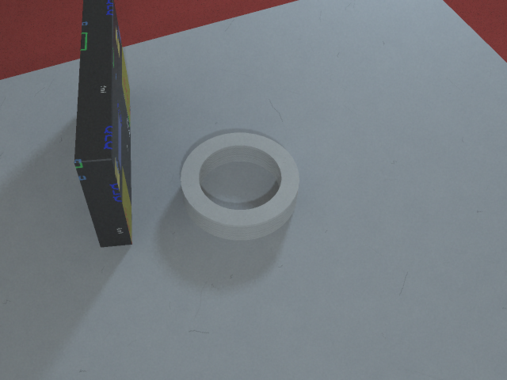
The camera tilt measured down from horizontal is 53°.
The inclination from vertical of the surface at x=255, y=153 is 0°.
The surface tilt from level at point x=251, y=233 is 90°.
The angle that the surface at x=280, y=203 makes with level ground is 0°.
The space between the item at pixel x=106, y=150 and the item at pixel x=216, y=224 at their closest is 47 millimetres.
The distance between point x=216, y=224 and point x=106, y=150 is 127 millimetres.
